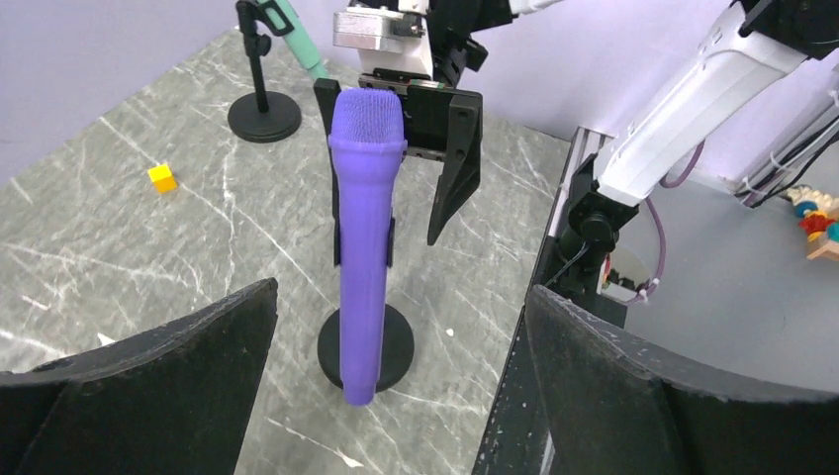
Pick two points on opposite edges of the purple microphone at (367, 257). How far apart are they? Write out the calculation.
Actual span ≈ 23.6 cm
Opposite edges: (367, 88), (367, 403)
Apparent span = 403 - 88 = 315 px
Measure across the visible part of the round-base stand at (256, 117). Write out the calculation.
Actual span ≈ 11.3 cm
Opposite edges: (228, 121), (300, 113)
Apparent span = √((300 - 228)² + (121 - 113)²) = 72 px
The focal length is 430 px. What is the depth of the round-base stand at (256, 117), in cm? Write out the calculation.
Distance = focal length × actual span / apparent span = 430 × 11.3 / 72 = 67.5 cm
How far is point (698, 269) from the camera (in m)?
0.61
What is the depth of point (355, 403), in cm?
33.8
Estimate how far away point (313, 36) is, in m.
0.84
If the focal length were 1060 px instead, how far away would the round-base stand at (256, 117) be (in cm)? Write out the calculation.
Distance = focal length × actual span / apparent span = 1060 × 11.3 / 72 = 166.4 cm
